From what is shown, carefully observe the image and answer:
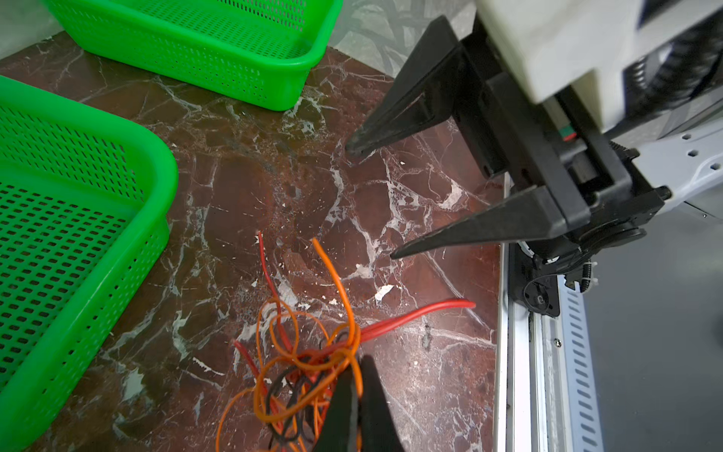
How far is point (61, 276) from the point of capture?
0.230 metres

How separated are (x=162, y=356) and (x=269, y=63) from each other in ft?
0.986

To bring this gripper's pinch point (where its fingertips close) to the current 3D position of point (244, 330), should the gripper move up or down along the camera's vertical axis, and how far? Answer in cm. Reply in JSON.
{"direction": "down", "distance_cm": 4.7}

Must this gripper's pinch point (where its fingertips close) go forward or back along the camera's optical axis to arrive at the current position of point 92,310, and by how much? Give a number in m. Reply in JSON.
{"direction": "forward", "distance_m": 0.062}

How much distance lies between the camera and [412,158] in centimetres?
41.9

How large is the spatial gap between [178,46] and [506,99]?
1.230 ft

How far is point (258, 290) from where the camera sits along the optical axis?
0.271 meters

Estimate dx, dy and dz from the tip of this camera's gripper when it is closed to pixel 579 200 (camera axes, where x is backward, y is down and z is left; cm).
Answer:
(-0.8, -6.0, -8.9)

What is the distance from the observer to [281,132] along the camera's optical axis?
378 mm

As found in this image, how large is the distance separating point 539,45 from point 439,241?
0.266 ft

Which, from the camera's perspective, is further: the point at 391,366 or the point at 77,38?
the point at 77,38

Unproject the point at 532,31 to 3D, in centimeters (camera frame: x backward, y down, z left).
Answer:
(-6.2, -4.5, -4.2)

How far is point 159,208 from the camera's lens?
0.190 m

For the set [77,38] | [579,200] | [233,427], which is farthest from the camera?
[77,38]

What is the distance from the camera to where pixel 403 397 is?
0.847 ft

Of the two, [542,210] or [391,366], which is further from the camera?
[391,366]

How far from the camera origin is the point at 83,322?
152 mm

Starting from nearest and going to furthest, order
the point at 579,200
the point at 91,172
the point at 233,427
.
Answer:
the point at 579,200
the point at 233,427
the point at 91,172

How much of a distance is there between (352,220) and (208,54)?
25.9cm

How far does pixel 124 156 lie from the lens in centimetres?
22.7

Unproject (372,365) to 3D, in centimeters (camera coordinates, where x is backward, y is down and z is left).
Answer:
(-8.6, 4.5, -0.4)

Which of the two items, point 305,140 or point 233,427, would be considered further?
point 305,140

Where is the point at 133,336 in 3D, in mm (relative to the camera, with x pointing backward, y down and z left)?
(-229, 94, 204)

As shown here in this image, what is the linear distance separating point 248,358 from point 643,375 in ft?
1.623

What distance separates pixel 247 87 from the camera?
347mm

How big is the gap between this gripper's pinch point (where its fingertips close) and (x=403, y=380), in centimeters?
20.4
